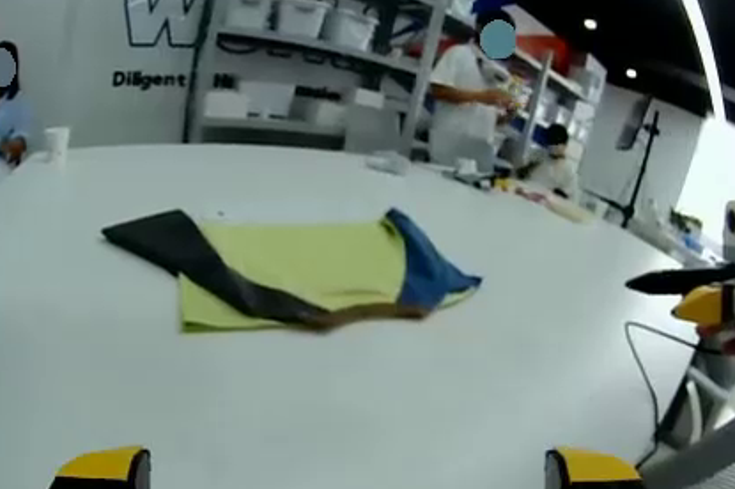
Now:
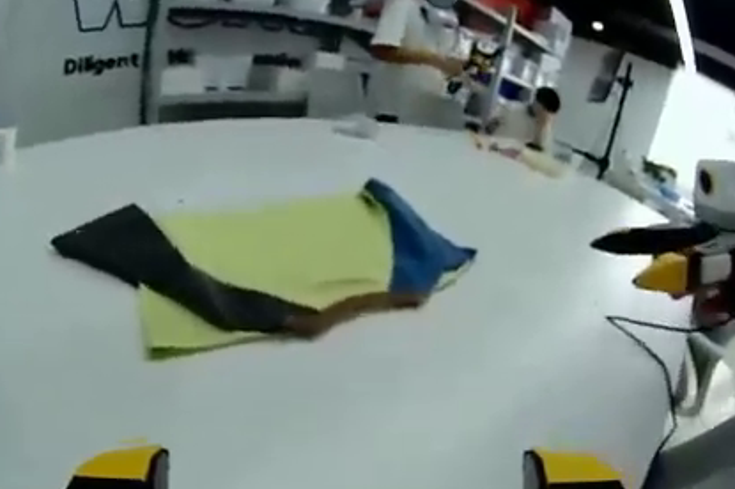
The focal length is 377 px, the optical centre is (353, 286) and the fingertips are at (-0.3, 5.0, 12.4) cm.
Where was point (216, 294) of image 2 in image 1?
[245, 290]
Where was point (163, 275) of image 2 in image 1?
[201, 270]
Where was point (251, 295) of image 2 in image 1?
[275, 293]
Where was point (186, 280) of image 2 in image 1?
[221, 276]
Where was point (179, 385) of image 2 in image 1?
[207, 360]
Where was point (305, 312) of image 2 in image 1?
[317, 311]
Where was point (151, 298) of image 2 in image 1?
[188, 286]
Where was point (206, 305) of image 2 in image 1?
[235, 297]
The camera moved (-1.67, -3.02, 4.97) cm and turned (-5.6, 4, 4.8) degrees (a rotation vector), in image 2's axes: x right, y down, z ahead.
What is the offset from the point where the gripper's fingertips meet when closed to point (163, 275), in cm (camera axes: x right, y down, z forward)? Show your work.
Same point in image 1: (201, 270)
Lens distortion: significant, but it mostly cancels in the depth
Corrected for the turn = (201, 270) rotated by (5.6, -4, -4.8) degrees = (166, 246)
Parallax in y = 246 − 275 = -29 px
Pixels from centre = 246 − 286 = -40 px
Depth = (focal length × move down − pixels from centre × move ahead) ÷ parallax = (377 × (-3.02) − (-40) × 4.97) ÷ (-29) = (-1138.54 − (-198.8)) ÷ (-29) = -939.74 ÷ (-29) = 32.4 cm
Right of the camera ≈ -17.9 cm
Down from the camera ≈ -1.0 cm
Offset = (right, down, depth) − fingertips = (-17.9, -1.0, 32.4) − (-0.3, 5.0, 12.4) = (-17.6, -6.0, 20.0) cm
Between the fingers? no
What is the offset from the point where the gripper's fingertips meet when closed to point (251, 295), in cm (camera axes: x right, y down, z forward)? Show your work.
Same point in image 1: (275, 293)
Lens distortion: small
Corrected for the turn = (275, 293) rotated by (5.6, -4, -4.8) degrees = (246, 264)
Parallax in y = 264 − 295 = -31 px
Pixels from centre = 264 − 286 = -22 px
Depth = (focal length × move down − pixels from centre × move ahead) ÷ parallax = (377 × (-3.02) − (-22) × 4.97) ÷ (-31) = (-1138.54 − (-109.34)) ÷ (-31) = -1029.2 ÷ (-31) = 33.2 cm
Right of the camera ≈ -9.2 cm
Down from the camera ≈ 0.8 cm
Offset = (right, down, depth) − fingertips = (-9.2, 0.8, 33.2) − (-0.3, 5.0, 12.4) = (-8.9, -4.2, 20.8) cm
Between the fingers? no
